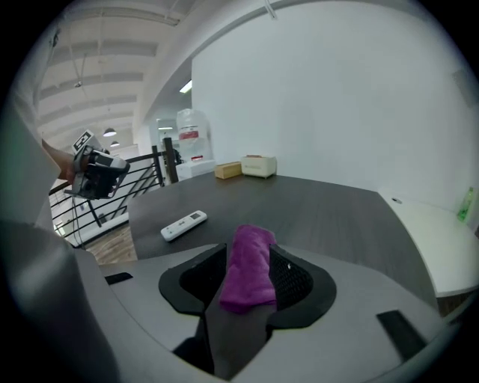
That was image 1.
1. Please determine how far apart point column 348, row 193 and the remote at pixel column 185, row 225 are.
68.7 centimetres
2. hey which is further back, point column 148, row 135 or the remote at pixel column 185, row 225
point column 148, row 135
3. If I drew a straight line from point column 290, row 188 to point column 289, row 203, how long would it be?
14.9 centimetres
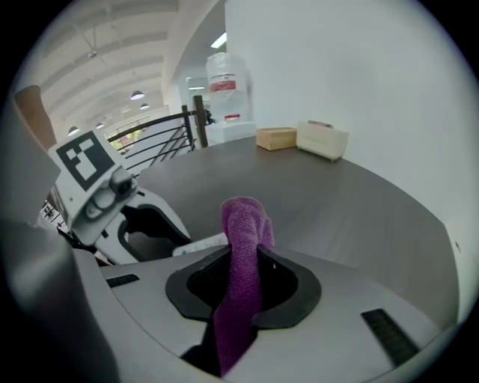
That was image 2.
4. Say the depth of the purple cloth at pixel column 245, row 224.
10.6 centimetres
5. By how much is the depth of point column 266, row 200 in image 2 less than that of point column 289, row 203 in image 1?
15.4 centimetres
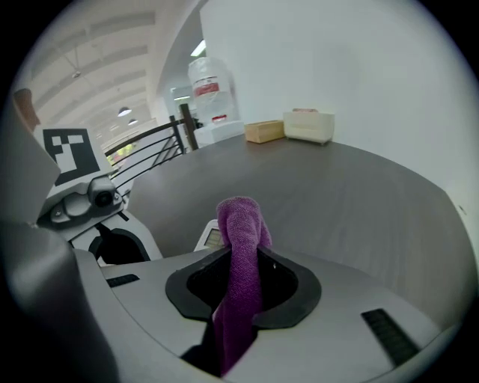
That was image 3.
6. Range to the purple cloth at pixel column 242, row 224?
10.4 centimetres
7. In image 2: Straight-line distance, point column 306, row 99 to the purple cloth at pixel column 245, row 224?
67.8 centimetres
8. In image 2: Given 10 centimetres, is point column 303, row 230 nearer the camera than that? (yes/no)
no
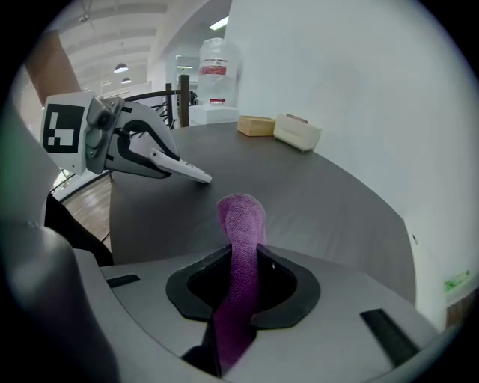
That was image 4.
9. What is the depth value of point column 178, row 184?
22.8 centimetres
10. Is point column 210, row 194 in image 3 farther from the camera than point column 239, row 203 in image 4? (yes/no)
yes
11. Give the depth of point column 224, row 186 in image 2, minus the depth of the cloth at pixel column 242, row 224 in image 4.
19.1 centimetres
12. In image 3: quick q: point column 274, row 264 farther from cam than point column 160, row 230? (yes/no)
no
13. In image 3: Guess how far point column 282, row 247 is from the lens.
12.8 centimetres
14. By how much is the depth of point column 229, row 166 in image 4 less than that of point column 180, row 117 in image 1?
48.7 centimetres
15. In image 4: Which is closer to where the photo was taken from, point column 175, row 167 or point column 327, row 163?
point column 175, row 167
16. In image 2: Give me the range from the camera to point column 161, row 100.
328.9 centimetres
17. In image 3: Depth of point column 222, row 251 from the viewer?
9.0 centimetres
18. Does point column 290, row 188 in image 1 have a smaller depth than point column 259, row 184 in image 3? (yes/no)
no
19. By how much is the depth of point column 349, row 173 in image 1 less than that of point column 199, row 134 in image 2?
143.0 centimetres
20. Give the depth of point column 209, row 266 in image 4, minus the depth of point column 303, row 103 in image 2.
-40.1 centimetres
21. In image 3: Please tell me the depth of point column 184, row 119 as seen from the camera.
167.7 centimetres
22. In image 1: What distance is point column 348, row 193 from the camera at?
43.3 centimetres
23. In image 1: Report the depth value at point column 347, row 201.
37.0 centimetres
